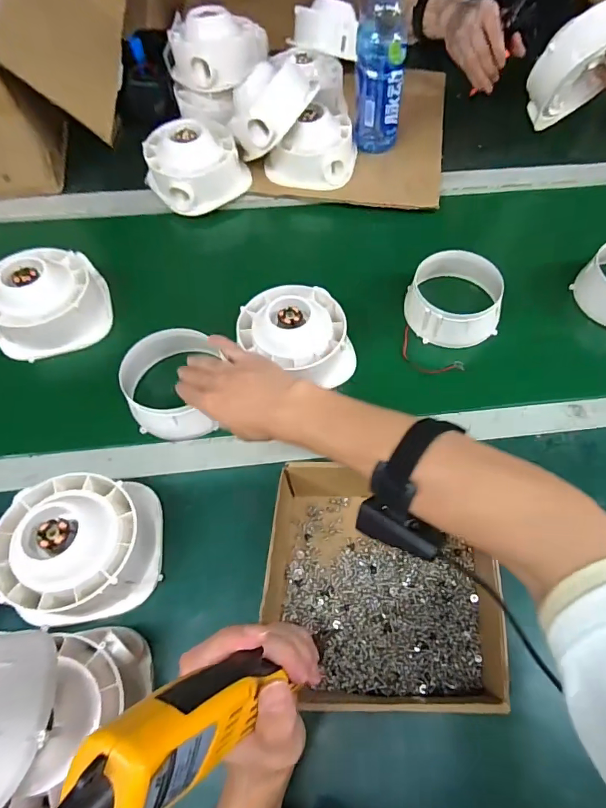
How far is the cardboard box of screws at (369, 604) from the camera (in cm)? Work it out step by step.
Edge pixels: (328, 461), (328, 711)
True size ≈ 23.1 cm
Size in the image = 711 − 461 = 250 px
Focal length ≈ 440 px
Depth = focal length × true size / size in the image = 440 × 23.1 / 250 = 40.7 cm
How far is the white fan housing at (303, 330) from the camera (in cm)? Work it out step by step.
Edge pixels: (235, 339), (349, 339)
True size ≈ 13.9 cm
Size in the image = 349 − 235 = 114 px
Depth = focal length × true size / size in the image = 440 × 13.9 / 114 = 53.6 cm
